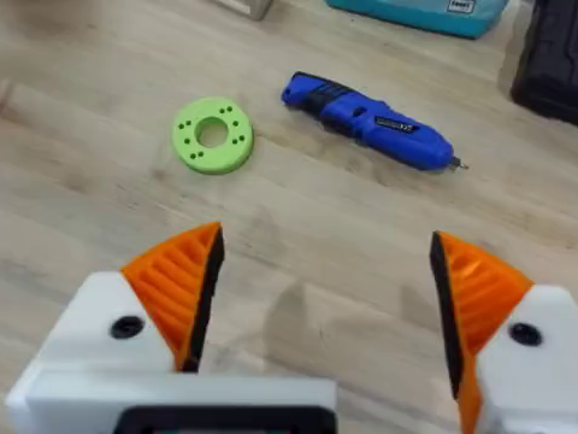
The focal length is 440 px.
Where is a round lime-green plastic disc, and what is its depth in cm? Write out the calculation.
Location: (214, 160)
Endpoints: (172, 135), (252, 135)
Size in the image = 252 - 172 = 80 px
Real size ≈ 8.8 cm
Depth = focal length × real size / size in the image = 440 × 8.8 / 80 = 48.4 cm
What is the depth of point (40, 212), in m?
0.48
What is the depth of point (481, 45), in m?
0.57
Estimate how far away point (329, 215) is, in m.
0.50
